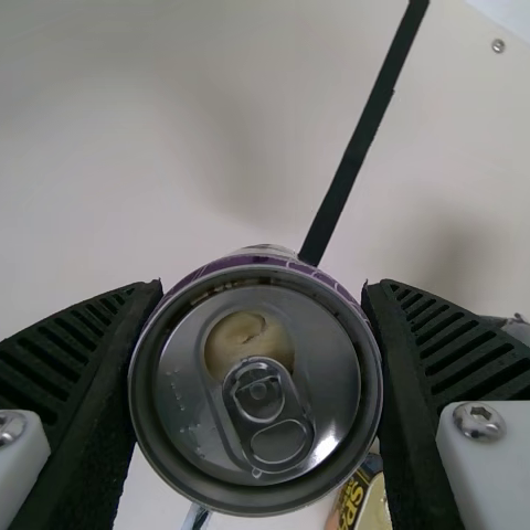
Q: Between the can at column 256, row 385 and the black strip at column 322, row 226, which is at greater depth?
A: the black strip
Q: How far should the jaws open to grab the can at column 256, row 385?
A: 55 mm
